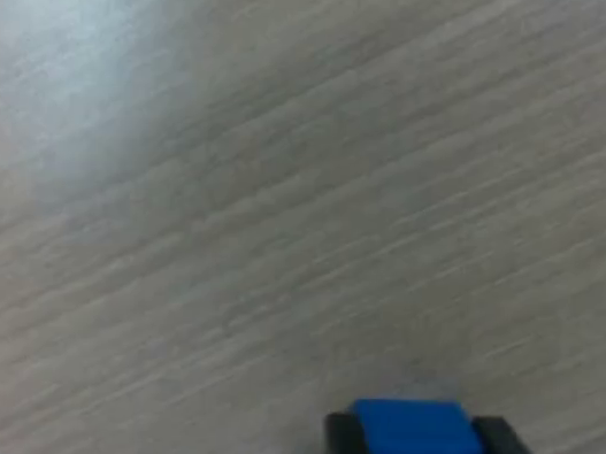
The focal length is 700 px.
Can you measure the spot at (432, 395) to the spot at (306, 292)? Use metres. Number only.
0.040
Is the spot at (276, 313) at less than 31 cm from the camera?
Yes
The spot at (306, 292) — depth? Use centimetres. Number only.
17.3
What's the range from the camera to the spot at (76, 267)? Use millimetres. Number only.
175
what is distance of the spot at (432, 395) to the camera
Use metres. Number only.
0.175
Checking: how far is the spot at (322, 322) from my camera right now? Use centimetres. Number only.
17.4
